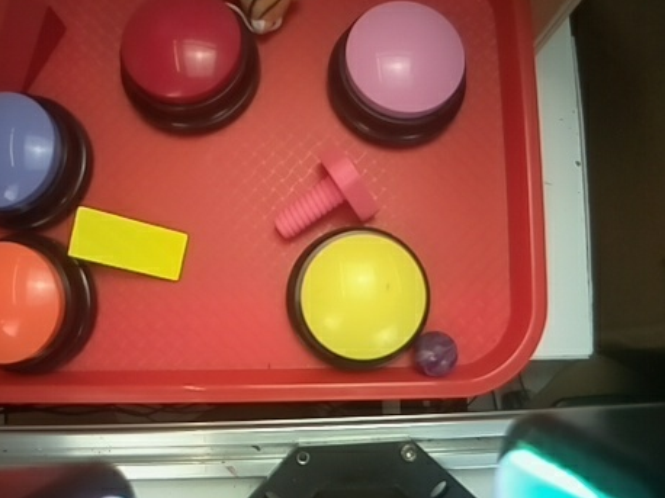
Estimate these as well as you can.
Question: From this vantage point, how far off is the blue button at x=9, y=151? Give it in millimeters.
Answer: From the lens, the blue button at x=9, y=151 is about 260 millimeters away.

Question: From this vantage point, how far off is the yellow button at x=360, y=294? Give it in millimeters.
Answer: From the lens, the yellow button at x=360, y=294 is about 265 millimeters away.

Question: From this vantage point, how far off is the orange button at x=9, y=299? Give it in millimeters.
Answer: From the lens, the orange button at x=9, y=299 is about 258 millimeters away.

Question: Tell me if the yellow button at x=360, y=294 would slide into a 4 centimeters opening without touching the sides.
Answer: no

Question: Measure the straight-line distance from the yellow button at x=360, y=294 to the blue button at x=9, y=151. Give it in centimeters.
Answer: The real-world distance between the yellow button at x=360, y=294 and the blue button at x=9, y=151 is approximately 21.4 centimeters.

